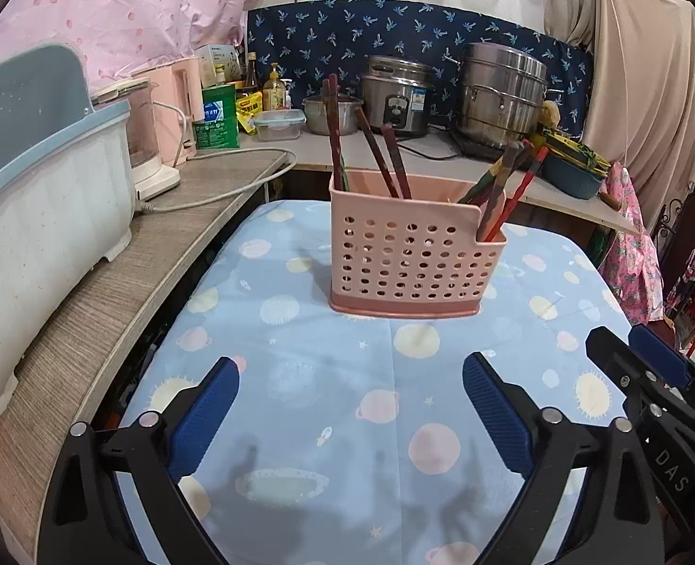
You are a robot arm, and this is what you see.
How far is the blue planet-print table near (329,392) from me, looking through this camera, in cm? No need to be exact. 26 cm.
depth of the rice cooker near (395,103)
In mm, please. 741 mm.
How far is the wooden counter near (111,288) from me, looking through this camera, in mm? 250 mm.
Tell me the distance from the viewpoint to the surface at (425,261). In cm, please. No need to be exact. 28 cm.
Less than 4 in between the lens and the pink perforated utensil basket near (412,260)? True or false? False.
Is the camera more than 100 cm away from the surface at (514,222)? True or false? False.
